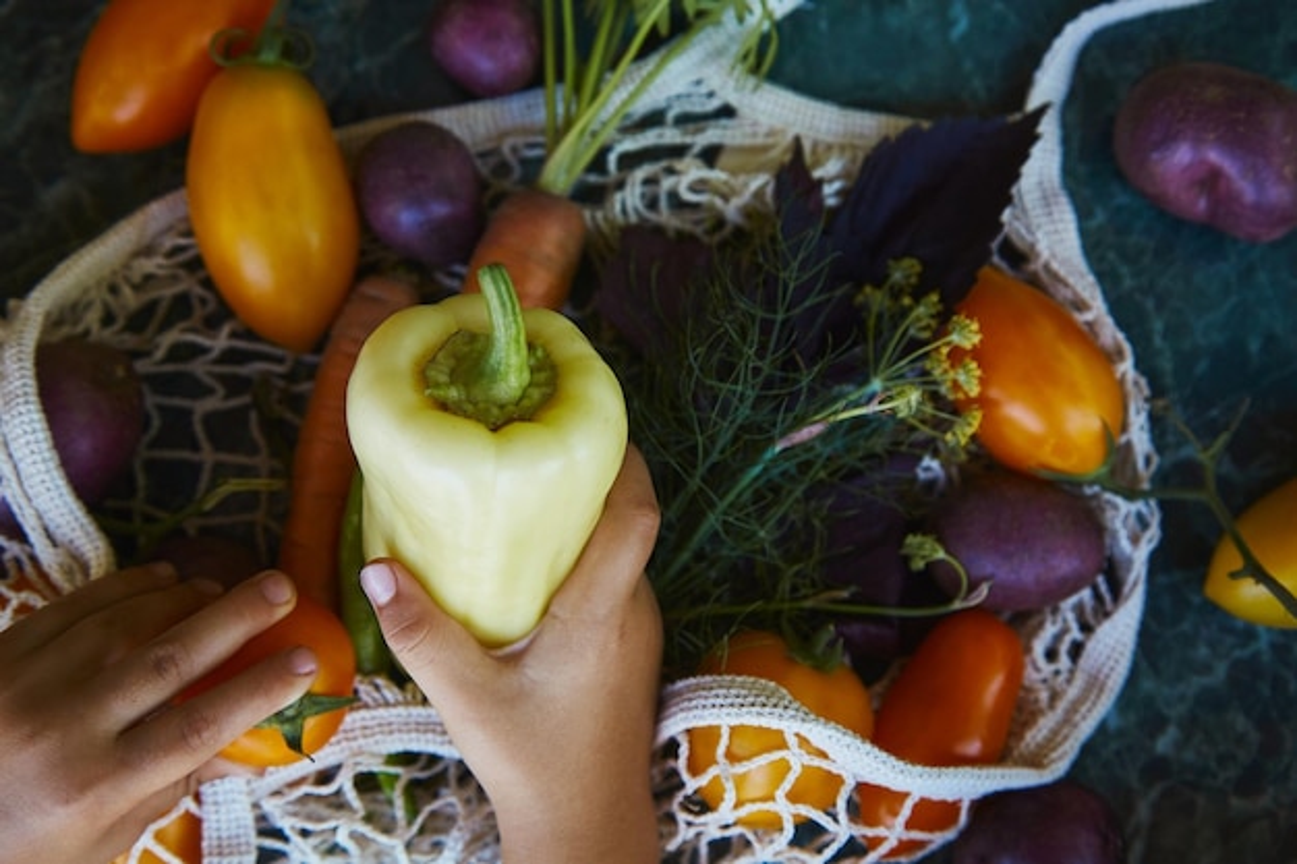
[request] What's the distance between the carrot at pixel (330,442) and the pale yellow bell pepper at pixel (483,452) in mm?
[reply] 151 mm
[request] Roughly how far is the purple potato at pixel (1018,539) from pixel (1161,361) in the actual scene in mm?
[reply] 100 mm
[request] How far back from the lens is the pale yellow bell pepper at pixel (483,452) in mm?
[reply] 474 mm
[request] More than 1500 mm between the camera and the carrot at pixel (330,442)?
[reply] No
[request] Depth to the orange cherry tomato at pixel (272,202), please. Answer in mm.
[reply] 601 mm
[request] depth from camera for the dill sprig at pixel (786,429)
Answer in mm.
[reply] 579 mm
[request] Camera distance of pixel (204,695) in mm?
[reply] 530 mm
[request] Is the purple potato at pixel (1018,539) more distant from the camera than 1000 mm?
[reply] No
